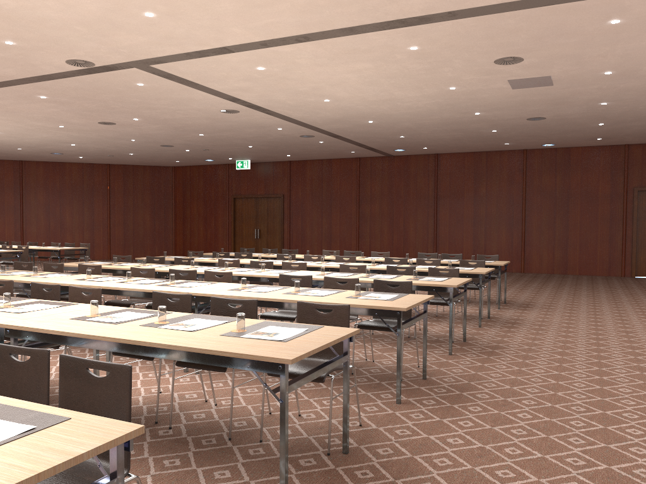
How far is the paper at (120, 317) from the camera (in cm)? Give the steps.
Endpoints: (86, 320), (153, 314)
True size ≈ 49.4 cm
Size in pixels = √((153 − 86)² + (320 − 314)²) = 67 px
Focal length ≈ 560 px
Depth = focal length × true size ÷ size in pixels = 560 × 49.4 ÷ 67 = 412.9 cm
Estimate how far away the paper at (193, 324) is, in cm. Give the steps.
Endpoints: (160, 327), (227, 321)
True size ≈ 45.8 cm
Size in pixels = √((227 − 160)² + (327 − 321)²) = 67 px
Depth = focal length × true size ÷ size in pixels = 560 × 45.8 ÷ 67 = 382.8 cm
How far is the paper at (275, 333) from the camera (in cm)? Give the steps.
Endpoints: (243, 337), (307, 328)
True size ≈ 41.2 cm
Size in pixels = √((307 − 243)² + (337 − 328)²) = 65 px
Depth = focal length × true size ÷ size in pixels = 560 × 41.2 ÷ 65 = 355.0 cm
